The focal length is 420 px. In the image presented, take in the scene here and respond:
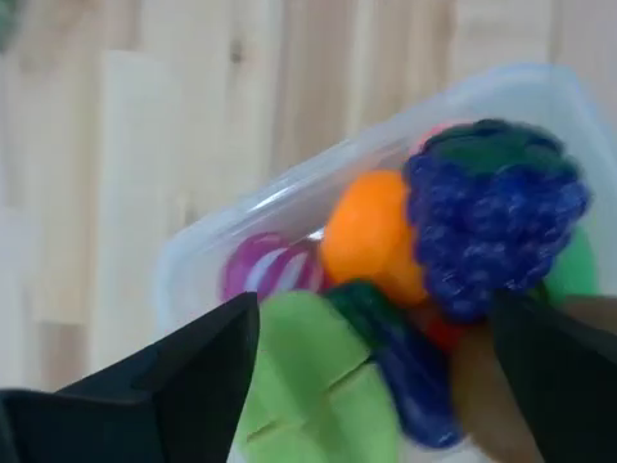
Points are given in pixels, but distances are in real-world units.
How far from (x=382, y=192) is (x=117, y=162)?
150mm

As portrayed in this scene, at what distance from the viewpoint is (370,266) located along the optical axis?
5.71 inches

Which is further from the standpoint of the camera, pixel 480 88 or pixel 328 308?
pixel 480 88

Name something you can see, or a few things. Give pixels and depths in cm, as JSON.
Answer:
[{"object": "tupperware", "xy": [612, 193], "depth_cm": 17.5}]

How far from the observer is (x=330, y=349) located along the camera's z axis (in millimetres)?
125

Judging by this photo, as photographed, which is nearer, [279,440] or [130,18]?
[279,440]

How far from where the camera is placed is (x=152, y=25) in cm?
21.8

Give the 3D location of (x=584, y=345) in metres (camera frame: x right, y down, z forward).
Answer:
(0.048, 0.020, 0.068)

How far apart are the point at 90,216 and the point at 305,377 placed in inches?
6.59

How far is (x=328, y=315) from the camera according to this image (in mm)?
129

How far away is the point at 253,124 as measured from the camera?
20.9 centimetres

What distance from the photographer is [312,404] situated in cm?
12.0

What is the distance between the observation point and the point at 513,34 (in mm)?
181

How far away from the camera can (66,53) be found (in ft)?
0.752

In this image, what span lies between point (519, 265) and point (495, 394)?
37 mm

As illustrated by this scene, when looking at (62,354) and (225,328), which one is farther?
(62,354)

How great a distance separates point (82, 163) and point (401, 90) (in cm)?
17.1

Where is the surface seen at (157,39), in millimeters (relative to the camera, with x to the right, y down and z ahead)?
(-77, -98, 218)
